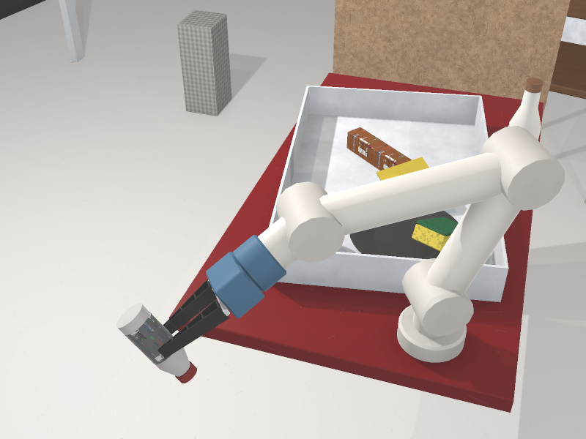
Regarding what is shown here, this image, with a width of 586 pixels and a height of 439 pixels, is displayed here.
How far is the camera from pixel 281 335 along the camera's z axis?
112.8cm

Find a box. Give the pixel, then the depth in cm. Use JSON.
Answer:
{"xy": [373, 149], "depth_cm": 149.1}

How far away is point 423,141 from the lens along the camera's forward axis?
159.4cm

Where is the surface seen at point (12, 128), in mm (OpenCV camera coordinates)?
(-1285, -418, 3259)

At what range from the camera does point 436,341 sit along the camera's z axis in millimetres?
1070

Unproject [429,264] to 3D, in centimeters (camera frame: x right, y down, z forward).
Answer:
(20.5, 6.8, 106.5)

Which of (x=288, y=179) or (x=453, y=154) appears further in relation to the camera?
(x=453, y=154)

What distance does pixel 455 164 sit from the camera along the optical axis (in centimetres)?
95.0

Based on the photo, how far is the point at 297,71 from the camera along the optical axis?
372.2 cm

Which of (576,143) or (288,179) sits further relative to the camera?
(576,143)

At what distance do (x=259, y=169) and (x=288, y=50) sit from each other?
120.9 cm

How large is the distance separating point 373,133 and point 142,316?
2.732 ft

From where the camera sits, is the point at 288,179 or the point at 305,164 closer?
the point at 288,179

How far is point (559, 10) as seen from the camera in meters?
1.69

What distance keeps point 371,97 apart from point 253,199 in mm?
422

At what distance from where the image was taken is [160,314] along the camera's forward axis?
230.0 cm

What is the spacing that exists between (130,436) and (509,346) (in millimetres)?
1197

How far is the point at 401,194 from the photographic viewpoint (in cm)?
95.2
